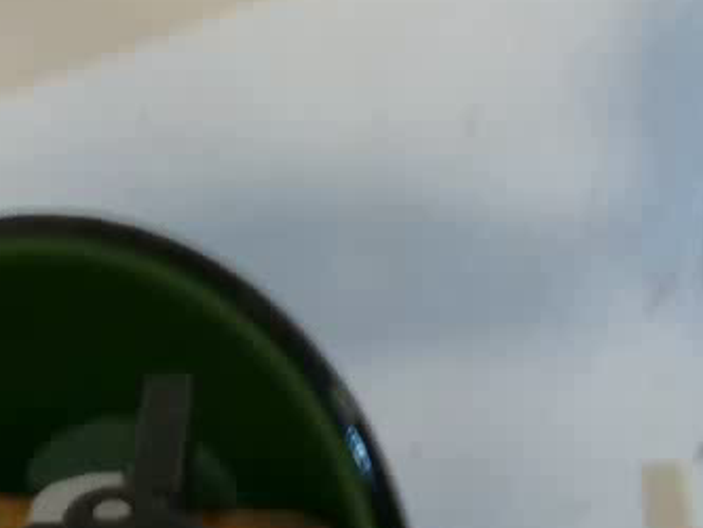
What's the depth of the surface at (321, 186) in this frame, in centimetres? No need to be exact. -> 30 centimetres.
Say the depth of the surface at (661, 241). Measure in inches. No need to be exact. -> Maybe 11 inches.
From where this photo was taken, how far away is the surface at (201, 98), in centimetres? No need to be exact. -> It's roughly 31 centimetres from the lens.
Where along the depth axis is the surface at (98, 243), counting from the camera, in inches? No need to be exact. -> Close to 10 inches.
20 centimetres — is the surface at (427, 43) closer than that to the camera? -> no
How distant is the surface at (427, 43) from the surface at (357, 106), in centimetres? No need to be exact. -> Somewhere around 2 centimetres.
